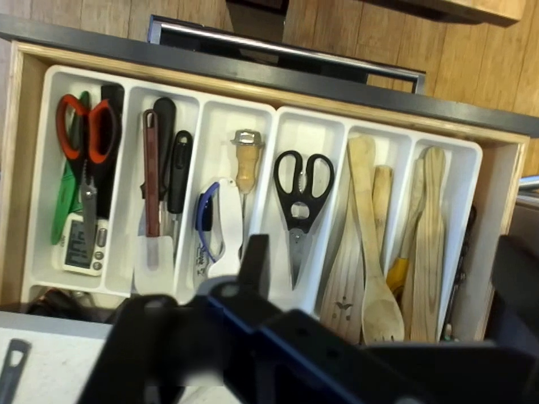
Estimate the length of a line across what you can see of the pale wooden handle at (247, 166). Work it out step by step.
True span ≈ 6.5 cm
Opposite edges: (247, 193), (248, 145)
Span in the image = √((248 - 247)² + (193 - 145)²) = 48 px
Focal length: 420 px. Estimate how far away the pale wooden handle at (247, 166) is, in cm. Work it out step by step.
Depth = focal length · true span / span in the image = 420 · 6.5 / 48 = 56.9 cm
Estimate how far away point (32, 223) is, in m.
0.537
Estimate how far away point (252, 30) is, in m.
0.870
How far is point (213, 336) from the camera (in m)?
0.113
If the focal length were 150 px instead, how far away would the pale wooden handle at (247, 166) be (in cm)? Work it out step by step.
Depth = focal length · true span / span in the image = 150 · 6.5 / 48 = 20.3 cm
